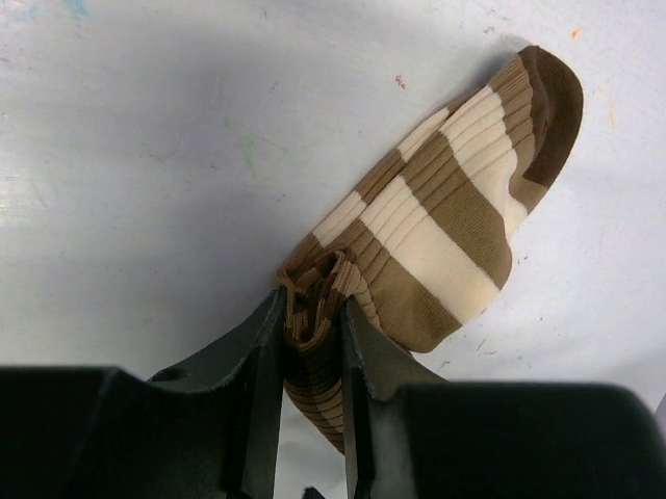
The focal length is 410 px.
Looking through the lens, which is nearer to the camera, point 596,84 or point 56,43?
point 56,43

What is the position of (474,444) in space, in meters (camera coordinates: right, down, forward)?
(0.011, 0.015, 0.031)

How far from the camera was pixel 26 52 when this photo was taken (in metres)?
0.096

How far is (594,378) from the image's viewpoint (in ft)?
1.299

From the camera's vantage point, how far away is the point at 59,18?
96 millimetres

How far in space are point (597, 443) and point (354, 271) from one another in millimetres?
123

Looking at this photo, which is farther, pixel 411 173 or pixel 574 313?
pixel 574 313

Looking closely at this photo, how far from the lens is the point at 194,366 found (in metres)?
0.080

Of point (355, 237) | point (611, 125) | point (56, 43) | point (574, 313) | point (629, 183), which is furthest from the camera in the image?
point (574, 313)

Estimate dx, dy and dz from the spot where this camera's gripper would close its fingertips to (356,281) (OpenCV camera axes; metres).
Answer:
(0.015, -0.007, 0.005)

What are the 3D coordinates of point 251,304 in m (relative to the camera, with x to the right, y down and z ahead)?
(-0.030, 0.020, 0.155)

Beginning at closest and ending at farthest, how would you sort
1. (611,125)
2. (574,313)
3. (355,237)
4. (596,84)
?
1. (355,237)
2. (596,84)
3. (611,125)
4. (574,313)

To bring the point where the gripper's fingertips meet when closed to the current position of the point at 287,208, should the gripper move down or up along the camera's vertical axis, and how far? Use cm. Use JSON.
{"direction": "up", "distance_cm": 3.4}

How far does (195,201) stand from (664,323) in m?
0.535

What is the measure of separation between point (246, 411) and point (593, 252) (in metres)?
0.304

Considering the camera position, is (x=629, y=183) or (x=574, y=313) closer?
(x=629, y=183)

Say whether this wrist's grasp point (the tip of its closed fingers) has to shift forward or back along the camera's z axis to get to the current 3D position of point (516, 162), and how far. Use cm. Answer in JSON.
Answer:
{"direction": "forward", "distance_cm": 2.0}

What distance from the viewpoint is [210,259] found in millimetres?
140

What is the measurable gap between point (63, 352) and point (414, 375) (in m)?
0.110

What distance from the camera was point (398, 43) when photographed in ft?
0.478

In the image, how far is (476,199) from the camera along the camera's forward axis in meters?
0.169

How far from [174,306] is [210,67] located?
0.078 m

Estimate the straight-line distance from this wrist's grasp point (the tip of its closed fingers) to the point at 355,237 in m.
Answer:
0.030

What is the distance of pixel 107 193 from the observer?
11.6 cm

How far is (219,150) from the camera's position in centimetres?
12.7

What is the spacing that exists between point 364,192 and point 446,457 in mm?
135

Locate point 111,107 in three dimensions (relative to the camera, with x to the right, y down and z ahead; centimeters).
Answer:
(-5.9, -3.9, 10.8)
